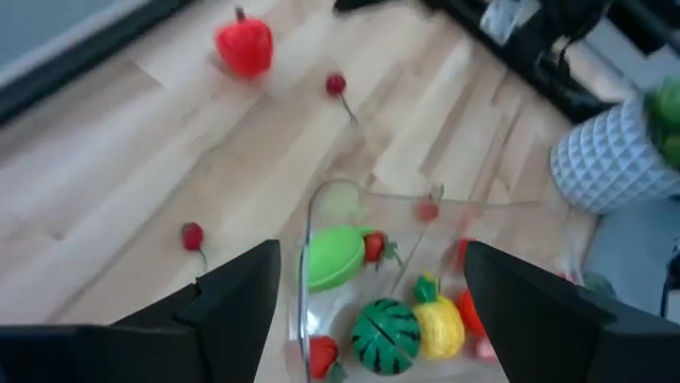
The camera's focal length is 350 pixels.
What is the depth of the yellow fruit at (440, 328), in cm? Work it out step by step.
Real span: about 5.0 cm
Edge pixels: (435, 301), (447, 357)
Span in the image = sqrt((447 - 435)^2 + (357 - 301)^2) = 57 px
Depth = focal length * real span / span in the image = 350 * 5.0 / 57 = 30.7 cm
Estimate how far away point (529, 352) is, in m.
0.076
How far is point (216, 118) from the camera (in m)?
0.349
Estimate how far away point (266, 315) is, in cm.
9.1
